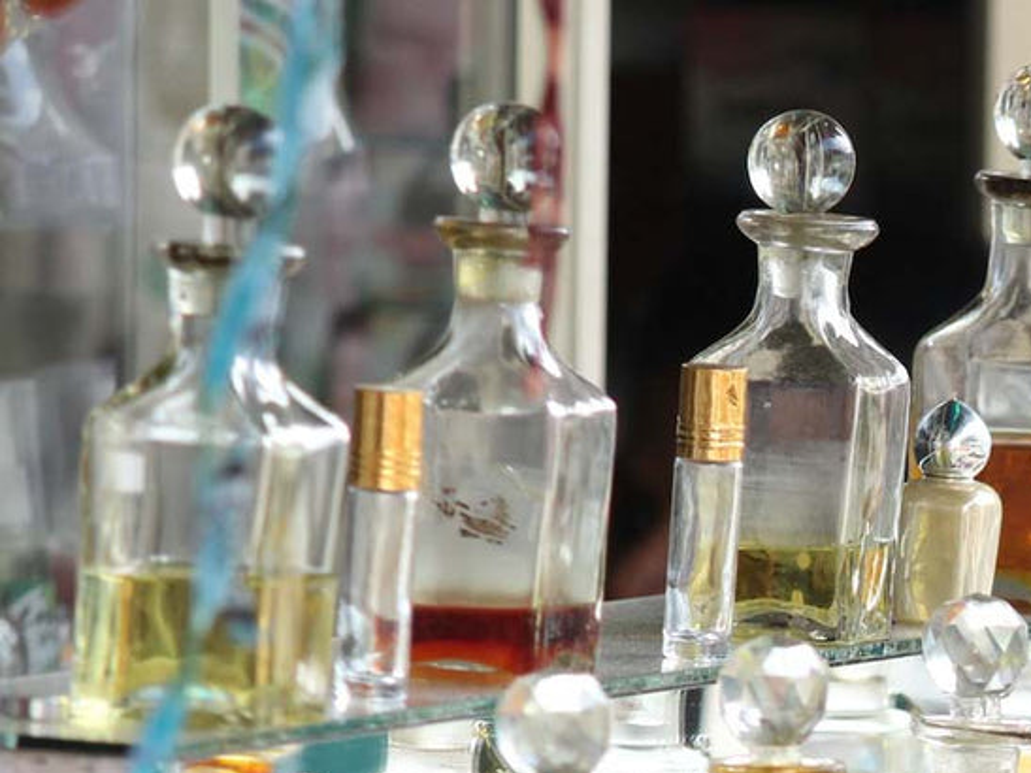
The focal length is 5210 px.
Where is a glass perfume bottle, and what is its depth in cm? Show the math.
Pixel: (242, 500)
Opposite edges: (202, 721), (230, 106)
Apparent size = √((230 - 202)² + (721 - 106)²) = 616 px
Physical size ≈ 15.0 cm
Distance from the camera = focal length · physical size / apparent size = 5210 · 15.0 / 616 = 126.9 cm
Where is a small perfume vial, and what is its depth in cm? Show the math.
Pixel: (381, 545)
Opposite edges: (374, 704), (389, 391)
Apparent size = √((389 - 374)² + (704 - 391)²) = 313 px
Physical size ≈ 8.0 cm
Distance from the camera = focal length · physical size / apparent size = 5210 · 8.0 / 313 = 133.2 cm
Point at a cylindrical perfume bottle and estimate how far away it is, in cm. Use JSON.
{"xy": [1016, 368], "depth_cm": 151.5}
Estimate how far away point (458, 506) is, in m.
1.338
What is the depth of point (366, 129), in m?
2.144
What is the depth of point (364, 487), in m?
1.320
